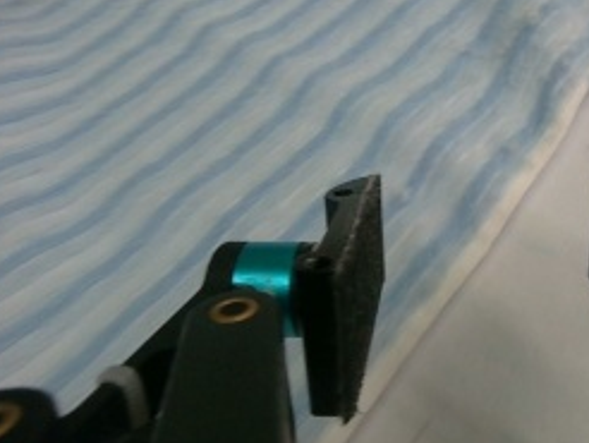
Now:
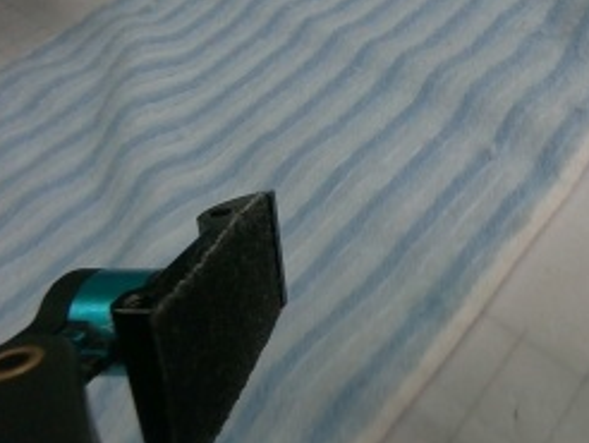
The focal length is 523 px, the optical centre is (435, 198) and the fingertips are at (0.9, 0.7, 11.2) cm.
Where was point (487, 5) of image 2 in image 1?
[413, 17]
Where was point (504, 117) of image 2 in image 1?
[420, 157]
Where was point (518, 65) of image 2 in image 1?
[442, 92]
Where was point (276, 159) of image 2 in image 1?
[153, 200]
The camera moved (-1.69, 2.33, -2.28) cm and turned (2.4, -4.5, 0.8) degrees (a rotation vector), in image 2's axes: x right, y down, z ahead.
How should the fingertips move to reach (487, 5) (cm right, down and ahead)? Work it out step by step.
Match in image 1: (413, 17)
Lens distortion: small
Corrected for the turn = (413, 17) rotated by (-2.4, 4.5, -0.8) degrees = (452, 41)
Shift in y = 41 - 5 = 36 px
Pixels from centre = 41 - 198 = -157 px
Depth = (focal length * move down - pixels from centre * move ahead) / shift = (523 * 2.33 - (-157) * (-2.28)) / 36 = (1218.59 - 357.96) / 36 = 860.63 / 36 = 23.9 cm
Right of the camera = (x - centre x) * depth / focal length = (487 - 435) * 23.9 / 523 = 2.4 cm
Down from the camera = (y - centre y) * depth / focal length = (5 - 198) * 23.9 / 523 = -8.8 cm
Offset = (right, down, depth) - fingertips = (2.4, -8.8, 23.9) - (0.9, 0.7, 11.2) = (1.5, -9.5, 12.7) cm
Between the fingers? no
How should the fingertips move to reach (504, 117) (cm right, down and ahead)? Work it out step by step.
Match in image 1: (420, 157)
Lens distortion: small
Corrected for the turn = (420, 157) rotated by (-2.4, 4.5, -0.8) degrees = (461, 179)
Shift in y = 179 - 117 = 62 px
Pixels from centre = 179 - 198 = -19 px
Depth = (focal length * move down - pixels from centre * move ahead) / shift = (523 * 2.33 - (-19) * (-2.28)) / 62 = (1218.59 - 43.32) / 62 = 1175.27 / 62 = 19.0 cm
Right of the camera = (x - centre x) * depth / focal length = (504 - 435) * 19.0 / 523 = 2.5 cm
Down from the camera = (y - centre y) * depth / focal length = (117 - 198) * 19.0 / 523 = -2.9 cm
Offset = (right, down, depth) - fingertips = (2.5, -2.9, 19.0) - (0.9, 0.7, 11.2) = (1.6, -3.6, 7.8) cm
Between the fingers? no
